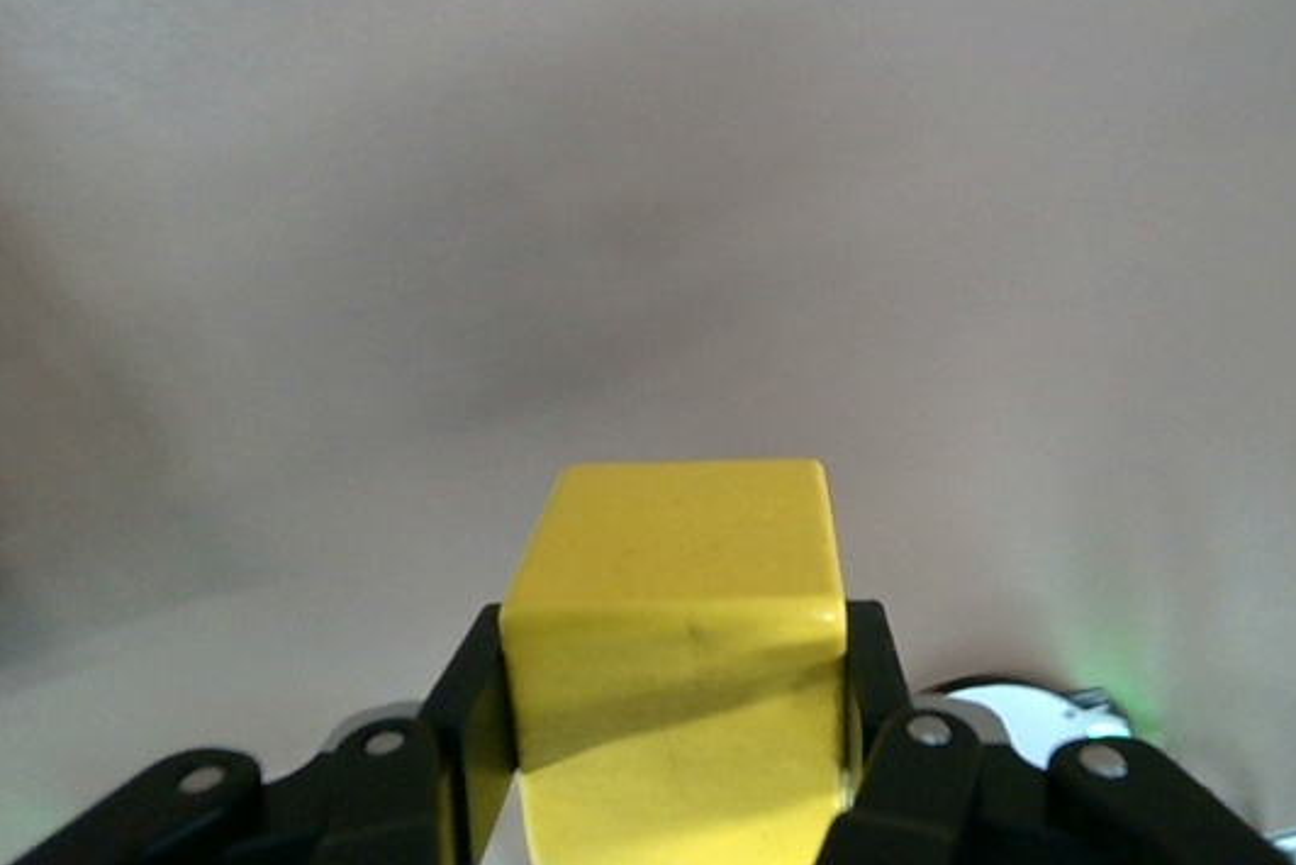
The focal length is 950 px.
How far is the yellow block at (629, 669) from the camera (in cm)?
13.8
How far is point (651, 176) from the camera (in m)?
0.459
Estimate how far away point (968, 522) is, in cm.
55.1
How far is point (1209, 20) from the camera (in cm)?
42.5
